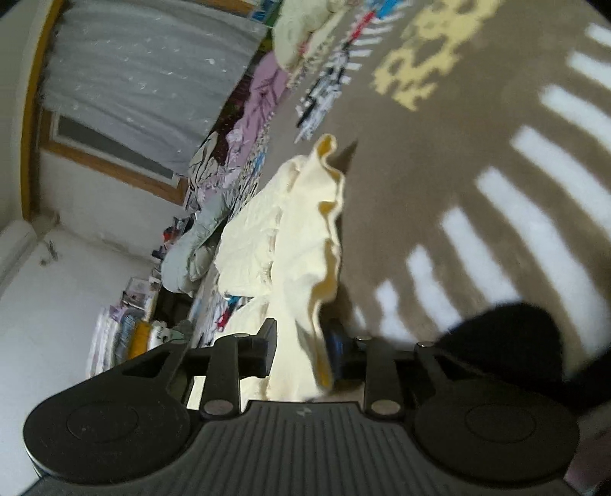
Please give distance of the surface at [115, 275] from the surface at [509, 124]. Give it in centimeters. approx. 255.6cm
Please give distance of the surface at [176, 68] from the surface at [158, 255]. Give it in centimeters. approx. 152.3cm
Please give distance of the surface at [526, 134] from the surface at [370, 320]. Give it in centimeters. approx. 10.5cm
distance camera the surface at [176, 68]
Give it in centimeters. approx. 130.8cm
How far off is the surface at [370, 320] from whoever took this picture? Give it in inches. approx. 5.0in
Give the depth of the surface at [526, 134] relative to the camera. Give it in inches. approx. 2.9in
